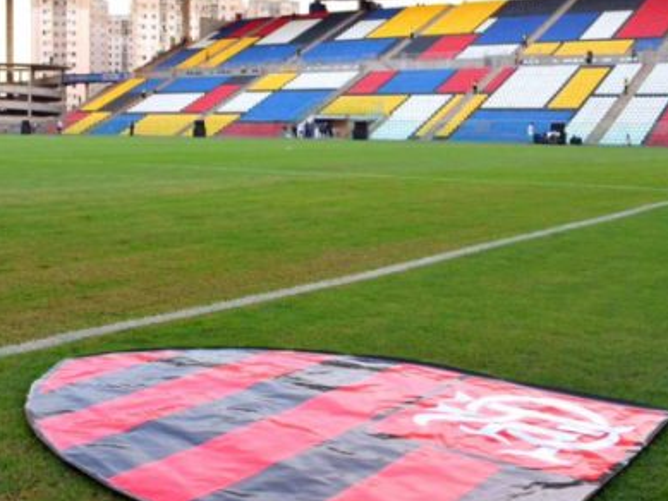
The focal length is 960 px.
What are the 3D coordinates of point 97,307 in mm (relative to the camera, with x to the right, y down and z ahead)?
(-1468, 357, 5827)

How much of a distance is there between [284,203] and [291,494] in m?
9.85

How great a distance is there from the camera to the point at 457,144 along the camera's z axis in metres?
38.4

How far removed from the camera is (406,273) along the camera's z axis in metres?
7.35

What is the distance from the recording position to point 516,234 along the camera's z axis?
32.6ft

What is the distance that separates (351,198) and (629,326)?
820cm

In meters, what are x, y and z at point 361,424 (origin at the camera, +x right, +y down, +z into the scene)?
(0.11, 0.69, 3.80)

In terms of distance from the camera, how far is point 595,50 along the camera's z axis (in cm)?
5068

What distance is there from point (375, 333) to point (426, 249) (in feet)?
11.1

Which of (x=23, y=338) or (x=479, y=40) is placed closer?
(x=23, y=338)

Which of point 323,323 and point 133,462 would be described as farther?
point 323,323

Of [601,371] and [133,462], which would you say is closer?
[133,462]

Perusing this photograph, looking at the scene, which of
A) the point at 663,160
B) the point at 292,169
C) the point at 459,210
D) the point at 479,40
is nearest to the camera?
the point at 459,210

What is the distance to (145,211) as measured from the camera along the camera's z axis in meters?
11.3

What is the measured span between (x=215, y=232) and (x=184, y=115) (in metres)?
46.7

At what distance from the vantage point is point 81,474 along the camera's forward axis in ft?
10.4

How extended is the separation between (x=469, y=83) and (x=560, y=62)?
15.4ft

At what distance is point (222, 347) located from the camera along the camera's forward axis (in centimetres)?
496

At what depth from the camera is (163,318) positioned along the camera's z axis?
5.62m

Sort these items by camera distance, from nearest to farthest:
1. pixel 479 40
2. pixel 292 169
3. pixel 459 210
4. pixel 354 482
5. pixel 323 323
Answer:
pixel 354 482 < pixel 323 323 < pixel 459 210 < pixel 292 169 < pixel 479 40

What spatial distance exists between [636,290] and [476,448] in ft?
12.2

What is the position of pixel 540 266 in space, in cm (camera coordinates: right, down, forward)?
(166, 13, 788)

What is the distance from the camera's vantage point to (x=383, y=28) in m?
61.4
